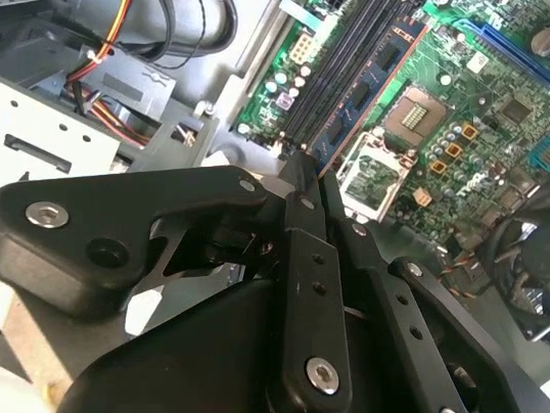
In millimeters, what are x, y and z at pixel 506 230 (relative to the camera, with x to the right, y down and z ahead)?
(180, 19, 305)

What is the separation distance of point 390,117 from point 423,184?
0.073 meters

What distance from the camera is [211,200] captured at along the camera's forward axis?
97 mm

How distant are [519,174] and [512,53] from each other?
0.351 feet

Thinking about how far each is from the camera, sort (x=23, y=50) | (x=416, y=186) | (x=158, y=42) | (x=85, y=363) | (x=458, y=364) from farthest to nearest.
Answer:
1. (x=416, y=186)
2. (x=158, y=42)
3. (x=23, y=50)
4. (x=458, y=364)
5. (x=85, y=363)

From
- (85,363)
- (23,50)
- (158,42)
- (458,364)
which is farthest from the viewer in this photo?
(158,42)

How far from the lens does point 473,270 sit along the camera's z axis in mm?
337

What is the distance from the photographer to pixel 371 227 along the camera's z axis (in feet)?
1.146

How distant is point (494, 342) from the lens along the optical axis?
3.72 inches

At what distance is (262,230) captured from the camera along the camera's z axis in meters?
0.111

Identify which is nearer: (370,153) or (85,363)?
(85,363)

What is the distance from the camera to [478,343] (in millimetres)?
92

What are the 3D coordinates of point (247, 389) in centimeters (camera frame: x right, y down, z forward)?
(-0.4, 2.9, 6.4)

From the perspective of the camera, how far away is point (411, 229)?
15.28 inches

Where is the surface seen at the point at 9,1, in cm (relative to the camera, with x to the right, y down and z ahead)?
(-14.3, -11.1, 21.9)

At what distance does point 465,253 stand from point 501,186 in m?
0.066

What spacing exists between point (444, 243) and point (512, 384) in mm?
317

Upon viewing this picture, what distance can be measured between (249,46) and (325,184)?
198 mm

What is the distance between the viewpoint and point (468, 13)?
0.271 meters

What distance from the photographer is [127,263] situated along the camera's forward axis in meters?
0.070

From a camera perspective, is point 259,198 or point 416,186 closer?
point 259,198

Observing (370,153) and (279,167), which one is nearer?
(370,153)

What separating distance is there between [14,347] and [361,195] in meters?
0.311
